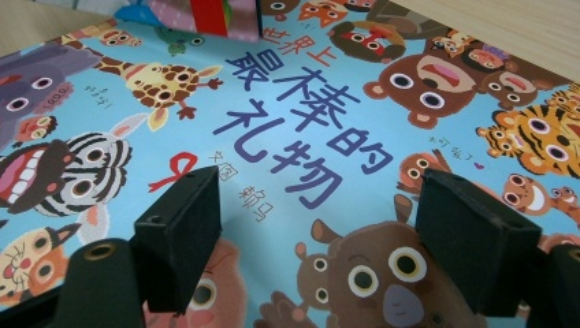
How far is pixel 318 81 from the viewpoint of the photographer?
0.490ft

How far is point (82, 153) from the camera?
0.122m

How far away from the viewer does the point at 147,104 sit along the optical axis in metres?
0.139

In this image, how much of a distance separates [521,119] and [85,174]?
0.188m

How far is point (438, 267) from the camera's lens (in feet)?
0.315

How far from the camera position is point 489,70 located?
0.507 feet

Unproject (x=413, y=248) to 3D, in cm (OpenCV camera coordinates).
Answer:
(4.2, 2.8, 10.0)

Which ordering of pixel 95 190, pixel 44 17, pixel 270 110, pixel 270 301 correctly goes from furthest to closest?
pixel 44 17
pixel 270 110
pixel 95 190
pixel 270 301

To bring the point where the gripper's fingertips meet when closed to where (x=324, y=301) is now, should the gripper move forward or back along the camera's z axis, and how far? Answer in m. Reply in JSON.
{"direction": "back", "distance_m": 0.022}

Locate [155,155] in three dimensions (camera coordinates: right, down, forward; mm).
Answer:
(-55, -4, 122)

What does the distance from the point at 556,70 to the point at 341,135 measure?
18.2 cm

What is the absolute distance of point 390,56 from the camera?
0.162 m

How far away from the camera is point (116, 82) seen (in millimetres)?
148

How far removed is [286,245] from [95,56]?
0.148 m

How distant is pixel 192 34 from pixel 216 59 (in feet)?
0.097

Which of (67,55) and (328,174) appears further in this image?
(67,55)

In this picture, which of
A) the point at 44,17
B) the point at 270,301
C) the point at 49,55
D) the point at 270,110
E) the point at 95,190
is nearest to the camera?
the point at 270,301

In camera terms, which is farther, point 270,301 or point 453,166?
point 453,166

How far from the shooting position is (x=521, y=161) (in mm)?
120

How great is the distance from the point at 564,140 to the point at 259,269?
0.139 meters

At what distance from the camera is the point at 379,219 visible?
0.106 metres

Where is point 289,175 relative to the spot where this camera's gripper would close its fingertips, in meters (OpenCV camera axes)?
(-0.009, -0.002, 0.004)

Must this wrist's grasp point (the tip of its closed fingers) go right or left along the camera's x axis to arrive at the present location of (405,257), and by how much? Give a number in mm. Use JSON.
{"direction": "right", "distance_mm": 30}

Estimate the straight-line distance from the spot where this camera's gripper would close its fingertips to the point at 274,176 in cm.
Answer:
1.5

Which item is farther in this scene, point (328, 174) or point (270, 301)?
point (328, 174)

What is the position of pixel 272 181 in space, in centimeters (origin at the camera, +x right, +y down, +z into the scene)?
(-0.6, 0.7, 11.5)

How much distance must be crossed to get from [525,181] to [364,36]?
0.364 feet
